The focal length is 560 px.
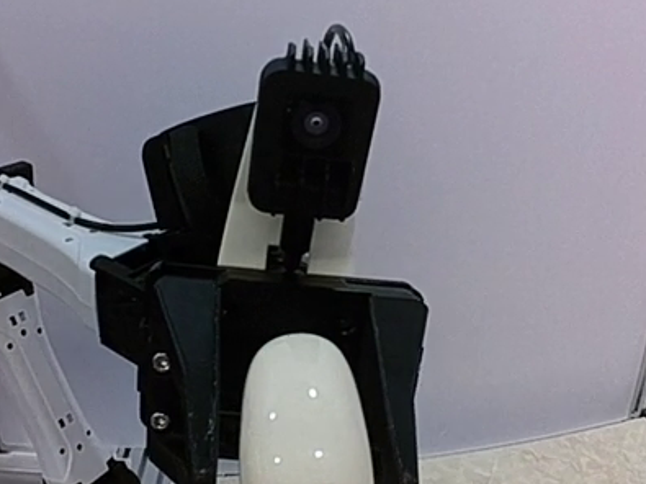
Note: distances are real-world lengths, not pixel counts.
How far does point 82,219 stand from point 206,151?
161mm

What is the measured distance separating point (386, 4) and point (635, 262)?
49.3cm

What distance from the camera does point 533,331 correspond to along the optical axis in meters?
0.73

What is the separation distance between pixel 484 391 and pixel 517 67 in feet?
1.43

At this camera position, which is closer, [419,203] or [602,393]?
[419,203]

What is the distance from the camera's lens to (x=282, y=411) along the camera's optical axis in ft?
0.29

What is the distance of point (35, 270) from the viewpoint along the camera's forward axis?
344mm

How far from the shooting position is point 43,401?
44.4 cm

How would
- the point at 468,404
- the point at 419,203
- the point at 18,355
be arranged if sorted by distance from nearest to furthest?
1. the point at 18,355
2. the point at 419,203
3. the point at 468,404

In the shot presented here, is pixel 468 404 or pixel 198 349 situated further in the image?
pixel 468 404

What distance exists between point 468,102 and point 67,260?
0.48 metres

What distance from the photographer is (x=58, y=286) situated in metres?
0.33

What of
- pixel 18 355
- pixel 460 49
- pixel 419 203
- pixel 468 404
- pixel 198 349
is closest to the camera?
pixel 198 349

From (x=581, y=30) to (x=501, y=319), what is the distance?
38.9 centimetres

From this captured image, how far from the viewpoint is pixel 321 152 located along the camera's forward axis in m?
0.17

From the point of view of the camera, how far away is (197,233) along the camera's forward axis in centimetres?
26.2

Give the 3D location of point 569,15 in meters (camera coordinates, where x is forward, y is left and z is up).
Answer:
(0.601, -0.305, 0.275)

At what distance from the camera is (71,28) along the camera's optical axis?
0.56 m

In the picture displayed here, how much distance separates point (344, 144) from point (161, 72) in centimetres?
48.5

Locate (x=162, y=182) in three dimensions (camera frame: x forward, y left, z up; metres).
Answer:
(0.269, 0.080, 0.030)

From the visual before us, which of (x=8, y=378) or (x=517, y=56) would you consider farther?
(x=517, y=56)

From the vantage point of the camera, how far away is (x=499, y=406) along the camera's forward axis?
0.76 meters

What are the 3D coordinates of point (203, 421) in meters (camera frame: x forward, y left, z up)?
(0.125, 0.028, -0.042)
